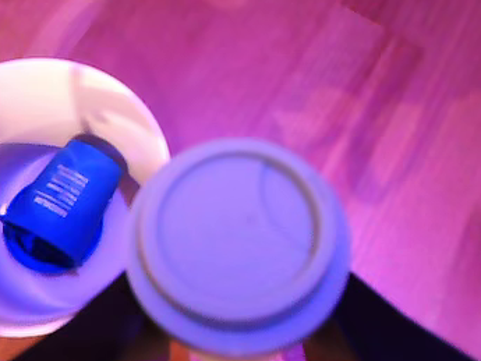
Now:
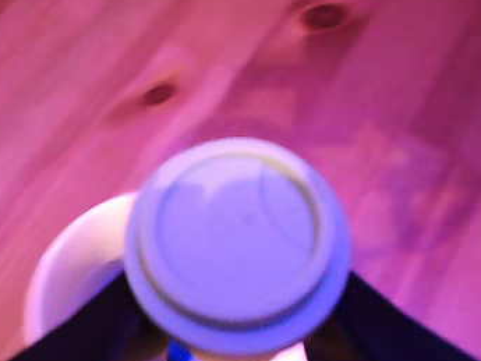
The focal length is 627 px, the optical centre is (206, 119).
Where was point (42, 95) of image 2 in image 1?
out of view
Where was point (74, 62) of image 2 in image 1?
out of view
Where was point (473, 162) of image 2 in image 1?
[410, 35]
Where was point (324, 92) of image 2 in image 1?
out of view
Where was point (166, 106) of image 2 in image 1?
out of view
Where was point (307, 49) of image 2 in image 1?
out of view
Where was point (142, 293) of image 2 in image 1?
on the gripper
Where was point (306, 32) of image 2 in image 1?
out of view
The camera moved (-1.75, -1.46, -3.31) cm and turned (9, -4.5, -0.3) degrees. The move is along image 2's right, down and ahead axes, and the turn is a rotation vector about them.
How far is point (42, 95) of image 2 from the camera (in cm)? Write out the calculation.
Same point in image 1: out of view, so can't triangulate
Estimated depth ~ 34.4 cm
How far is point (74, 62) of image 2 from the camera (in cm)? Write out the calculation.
Same point in image 1: out of view, so can't triangulate
Estimated depth ~ 35.5 cm
